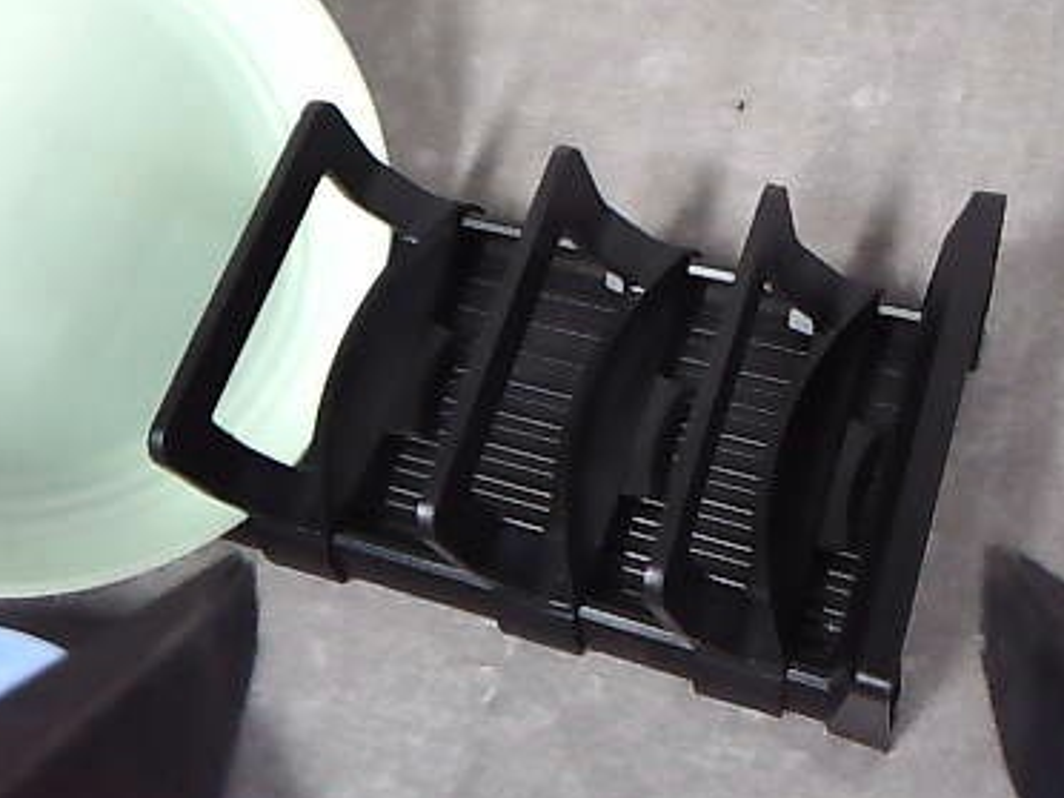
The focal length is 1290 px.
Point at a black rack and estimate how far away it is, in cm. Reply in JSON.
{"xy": [590, 439], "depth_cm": 34.2}
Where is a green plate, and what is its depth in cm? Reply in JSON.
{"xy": [1, 67], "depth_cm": 34.7}
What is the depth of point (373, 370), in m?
0.363
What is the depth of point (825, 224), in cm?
38.8
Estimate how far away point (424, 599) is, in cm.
35.9
